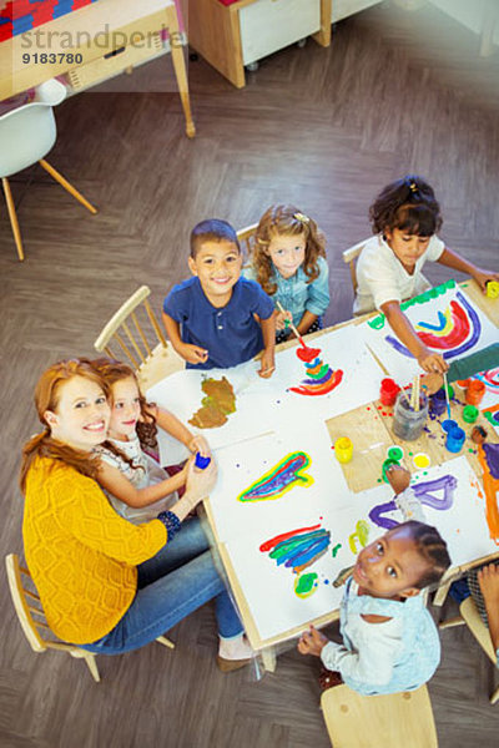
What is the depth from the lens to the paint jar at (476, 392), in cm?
192.5
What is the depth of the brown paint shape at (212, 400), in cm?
200.6
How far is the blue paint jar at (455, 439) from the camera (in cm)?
184.4
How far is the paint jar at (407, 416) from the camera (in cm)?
182.9
